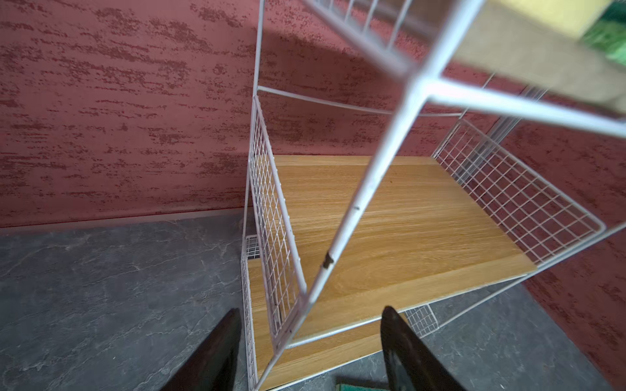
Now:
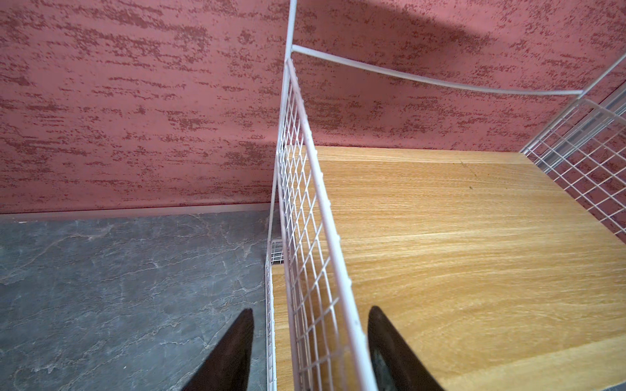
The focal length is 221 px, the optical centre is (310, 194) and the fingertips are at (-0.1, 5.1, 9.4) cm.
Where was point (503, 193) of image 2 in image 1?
[413, 185]
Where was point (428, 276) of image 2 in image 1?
[355, 238]
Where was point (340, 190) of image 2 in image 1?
[297, 186]
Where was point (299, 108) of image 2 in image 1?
[263, 132]
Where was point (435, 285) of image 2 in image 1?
[359, 243]
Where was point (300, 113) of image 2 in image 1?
[265, 136]
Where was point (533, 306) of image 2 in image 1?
[420, 252]
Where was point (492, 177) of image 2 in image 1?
[407, 174]
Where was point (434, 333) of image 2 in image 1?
[356, 269]
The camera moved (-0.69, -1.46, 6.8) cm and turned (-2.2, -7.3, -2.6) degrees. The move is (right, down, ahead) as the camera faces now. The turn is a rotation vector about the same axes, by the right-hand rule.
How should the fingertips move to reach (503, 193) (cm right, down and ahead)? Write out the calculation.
Match in image 1: (413, 185)
Lens distortion: small
Without the rotation = (413, 185) rotated by (2.2, 7.3, 2.6) degrees = (450, 181)
Disparity in x = 450 - 503 = -53 px
Pixels from centre = 450 - 310 = 140 px
Depth = (focal length * move right - pixels from centre * move ahead) / disparity = (221 * (-0.69) - 140 * 6.8) / (-53) = (-152.49 - 952) / (-53) = -1104.49 / (-53) = 20.8 cm
Right of the camera ~ 18.3 cm
Down from the camera ~ 0.0 cm
From the fingertips = (right, down, depth) - fingertips = (18.3, 0.0, 20.8) - (-0.1, 5.1, 9.4) = (18.4, -5.1, 11.4) cm
Between the fingers? no
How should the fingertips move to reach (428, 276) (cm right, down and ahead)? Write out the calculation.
Match in image 1: (355, 238)
Lens distortion: small
Without the rotation = (355, 238) rotated by (2.2, 7.3, 2.6) degrees = (383, 233)
Disparity in x = 383 - 428 = -45 px
Pixels from centre = 383 - 310 = 73 px
Depth = (focal length * move right - pixels from centre * move ahead) / disparity = (221 * (-0.69) - 73 * 6.8) / (-45) = (-152.49 - 496.4) / (-45) = -648.89 / (-45) = 14.4 cm
Right of the camera ~ 7.7 cm
Down from the camera ~ 5.0 cm
From the fingertips = (right, down, depth) - fingertips = (7.7, 5.0, 14.4) - (-0.1, 5.1, 9.4) = (7.8, -0.1, 5.0) cm
Between the fingers? no
